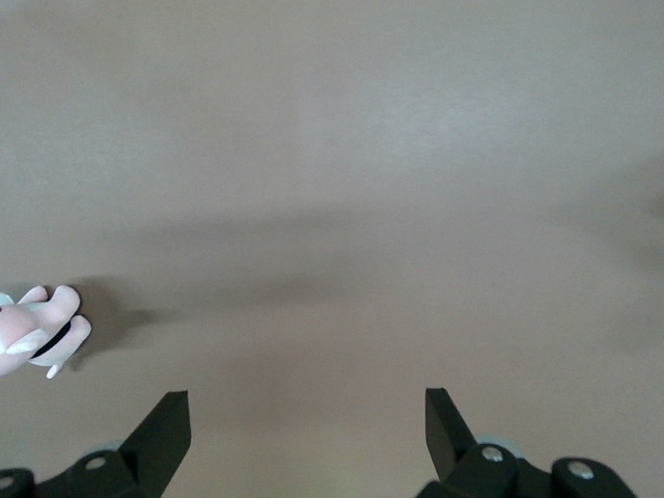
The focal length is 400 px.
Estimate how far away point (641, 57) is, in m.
0.499
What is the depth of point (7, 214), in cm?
61.0
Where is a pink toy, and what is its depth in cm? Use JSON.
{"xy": [31, 322], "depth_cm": 53.5}
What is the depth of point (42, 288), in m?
0.622
